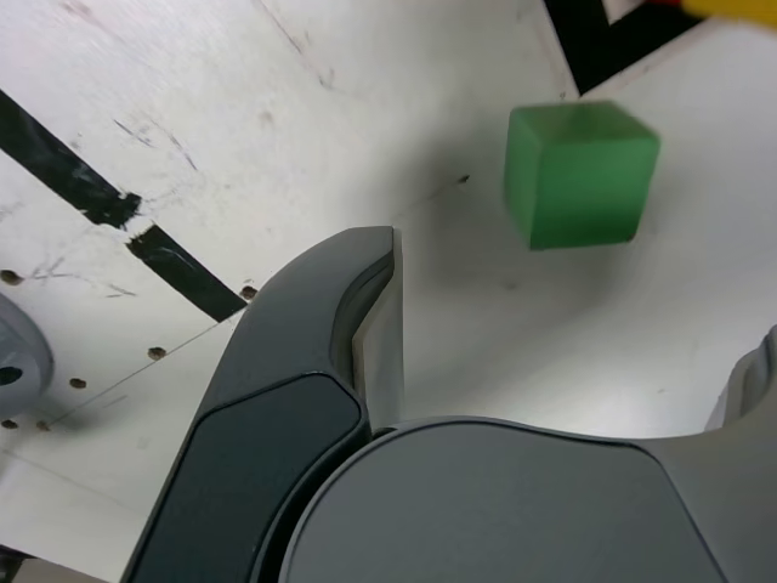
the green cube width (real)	0.052 metres.
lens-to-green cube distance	0.153 metres.
